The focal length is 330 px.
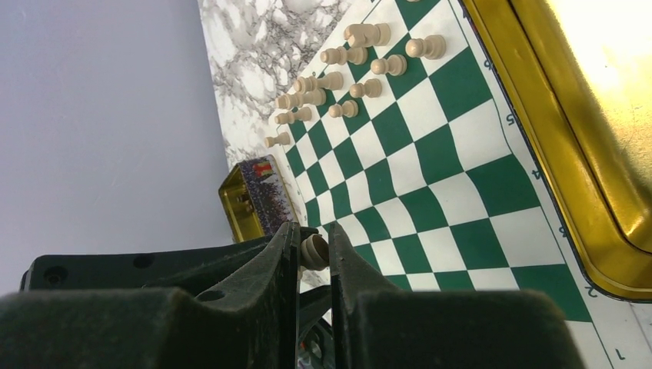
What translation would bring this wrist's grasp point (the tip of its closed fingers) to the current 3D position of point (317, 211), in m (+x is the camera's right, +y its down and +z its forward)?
(-0.008, 0.013, 0.283)

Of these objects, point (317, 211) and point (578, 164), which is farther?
point (317, 211)

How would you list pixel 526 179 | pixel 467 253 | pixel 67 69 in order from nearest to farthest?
1. pixel 526 179
2. pixel 467 253
3. pixel 67 69

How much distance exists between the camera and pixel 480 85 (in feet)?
0.696

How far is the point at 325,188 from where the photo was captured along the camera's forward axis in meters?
0.403

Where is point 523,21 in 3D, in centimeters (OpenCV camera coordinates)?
(10.6, -8.9, 17.9)

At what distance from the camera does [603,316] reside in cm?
19.0

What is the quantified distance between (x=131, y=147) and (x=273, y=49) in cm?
39.9

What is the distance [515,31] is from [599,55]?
40mm

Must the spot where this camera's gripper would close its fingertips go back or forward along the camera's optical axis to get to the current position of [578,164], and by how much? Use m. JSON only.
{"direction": "forward", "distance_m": 0.020}

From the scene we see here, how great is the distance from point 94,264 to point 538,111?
21.6 centimetres

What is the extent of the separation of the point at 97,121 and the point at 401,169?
58.6 cm

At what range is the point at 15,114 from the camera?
1.767 ft

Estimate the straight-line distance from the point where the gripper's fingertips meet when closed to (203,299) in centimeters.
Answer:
8.3

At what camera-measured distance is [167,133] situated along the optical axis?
67.4 centimetres

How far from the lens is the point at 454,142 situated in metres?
0.239

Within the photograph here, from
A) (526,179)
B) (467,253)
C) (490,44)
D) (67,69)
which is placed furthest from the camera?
(67,69)

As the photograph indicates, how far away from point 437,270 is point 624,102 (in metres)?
0.179

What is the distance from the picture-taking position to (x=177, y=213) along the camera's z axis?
729 millimetres

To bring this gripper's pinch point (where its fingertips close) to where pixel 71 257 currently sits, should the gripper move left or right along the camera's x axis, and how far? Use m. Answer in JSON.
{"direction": "left", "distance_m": 0.107}

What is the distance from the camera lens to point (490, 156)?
219mm

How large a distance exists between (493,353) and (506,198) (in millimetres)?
215

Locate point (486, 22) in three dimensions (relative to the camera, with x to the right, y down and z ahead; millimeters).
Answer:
(74, -76, 154)

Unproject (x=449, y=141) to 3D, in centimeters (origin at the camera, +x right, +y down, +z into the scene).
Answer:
(8.9, -3.3, 24.2)

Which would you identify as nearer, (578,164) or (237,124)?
(578,164)

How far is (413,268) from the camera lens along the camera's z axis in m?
0.313

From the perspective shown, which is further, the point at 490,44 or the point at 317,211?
the point at 317,211
